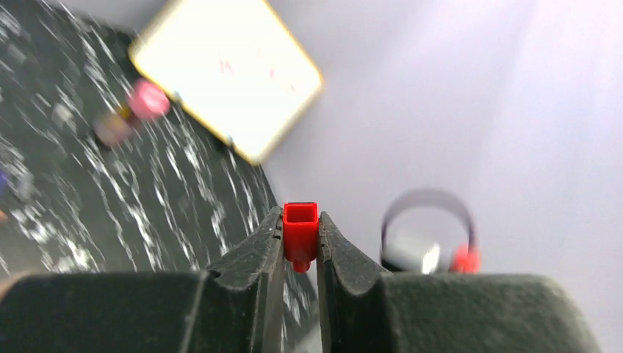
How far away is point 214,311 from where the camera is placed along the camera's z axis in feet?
0.14

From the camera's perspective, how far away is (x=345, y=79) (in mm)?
784

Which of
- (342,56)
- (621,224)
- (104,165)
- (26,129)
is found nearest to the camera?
(26,129)

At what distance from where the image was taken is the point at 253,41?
67.8 centimetres

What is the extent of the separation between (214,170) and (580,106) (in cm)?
71.9

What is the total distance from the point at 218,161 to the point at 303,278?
1.164ft

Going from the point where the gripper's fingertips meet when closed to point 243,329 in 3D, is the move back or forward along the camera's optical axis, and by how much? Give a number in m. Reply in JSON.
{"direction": "back", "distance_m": 0.095}

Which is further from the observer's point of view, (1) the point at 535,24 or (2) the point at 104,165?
(1) the point at 535,24

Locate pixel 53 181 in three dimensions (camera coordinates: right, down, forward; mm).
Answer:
(-330, 2, 411)

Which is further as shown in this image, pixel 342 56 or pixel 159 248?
pixel 342 56

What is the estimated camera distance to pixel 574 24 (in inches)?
22.56

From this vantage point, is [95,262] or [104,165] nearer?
[95,262]

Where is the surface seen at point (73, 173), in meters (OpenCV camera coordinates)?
(-0.323, -0.009, 0.436)

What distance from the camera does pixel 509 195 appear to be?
0.64m

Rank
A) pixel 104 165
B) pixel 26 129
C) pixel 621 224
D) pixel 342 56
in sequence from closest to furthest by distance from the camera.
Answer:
pixel 26 129, pixel 104 165, pixel 621 224, pixel 342 56

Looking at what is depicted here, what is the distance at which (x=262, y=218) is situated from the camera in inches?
30.03

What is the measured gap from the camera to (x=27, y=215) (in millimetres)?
371

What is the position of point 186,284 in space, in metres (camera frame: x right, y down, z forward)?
(-0.013, 0.011, 0.034)

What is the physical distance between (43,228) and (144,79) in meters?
0.35

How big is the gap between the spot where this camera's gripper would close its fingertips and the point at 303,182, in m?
0.70

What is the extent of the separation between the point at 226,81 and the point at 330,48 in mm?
287

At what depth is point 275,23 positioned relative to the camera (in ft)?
2.25

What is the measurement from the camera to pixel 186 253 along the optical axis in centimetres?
53.8

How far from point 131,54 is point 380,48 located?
53.6 cm

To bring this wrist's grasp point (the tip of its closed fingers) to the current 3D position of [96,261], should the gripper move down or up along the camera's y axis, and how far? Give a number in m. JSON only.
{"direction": "down", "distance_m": 0.090}

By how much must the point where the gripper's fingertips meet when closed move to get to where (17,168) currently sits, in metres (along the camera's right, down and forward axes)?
(-0.350, -0.032, 0.233)

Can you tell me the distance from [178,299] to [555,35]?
2.575 feet
